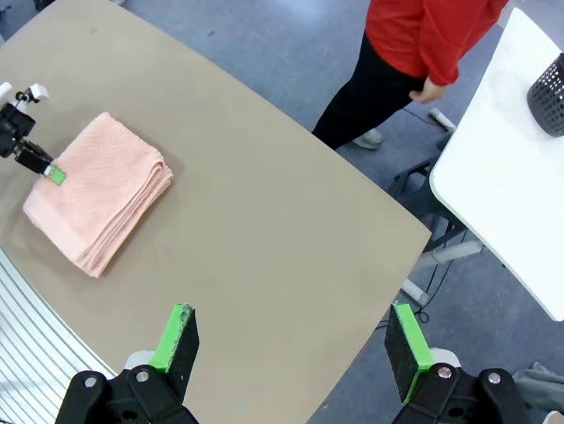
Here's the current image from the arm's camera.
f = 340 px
Q1. When you look at this photo, can you tell me which of the two, the point at 360,359 or the point at 250,283, is positioned farther away from the camera that took it?
A1. The point at 360,359.

Q2. When you look at this photo, can you tell me which of the two, the point at 22,337 or the point at 498,194, is positioned farther away from the camera that took it?
A2. The point at 498,194.

Q3. When you look at this photo, can you tell me which of the two, the point at 484,40 or the point at 64,391, is positioned farther away from the camera that took it?
A3. The point at 484,40.

Q4. the point at 286,180 further than 0.3 meters from cam
A4. Yes.

